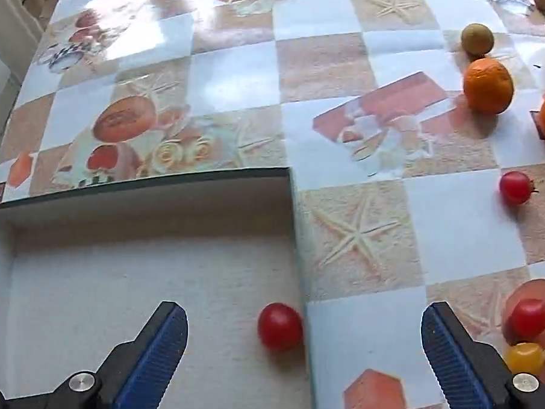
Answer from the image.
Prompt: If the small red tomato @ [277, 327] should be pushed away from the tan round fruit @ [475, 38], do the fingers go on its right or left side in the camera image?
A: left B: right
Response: B

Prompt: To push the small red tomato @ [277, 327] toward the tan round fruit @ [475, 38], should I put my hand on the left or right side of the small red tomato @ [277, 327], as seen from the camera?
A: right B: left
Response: B

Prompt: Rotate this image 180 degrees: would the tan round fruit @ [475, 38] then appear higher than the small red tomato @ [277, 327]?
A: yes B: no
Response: B

